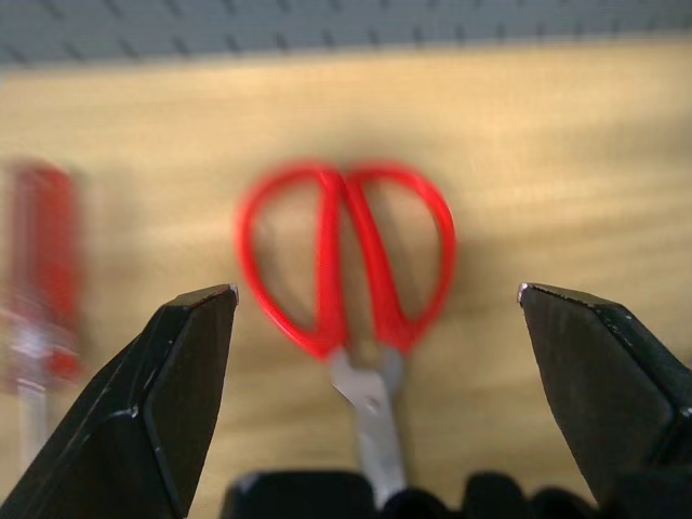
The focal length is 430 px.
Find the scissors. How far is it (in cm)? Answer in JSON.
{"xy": [371, 389], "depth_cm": 14.0}
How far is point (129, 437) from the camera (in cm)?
6.0
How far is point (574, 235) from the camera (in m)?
0.182
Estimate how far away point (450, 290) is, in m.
0.163
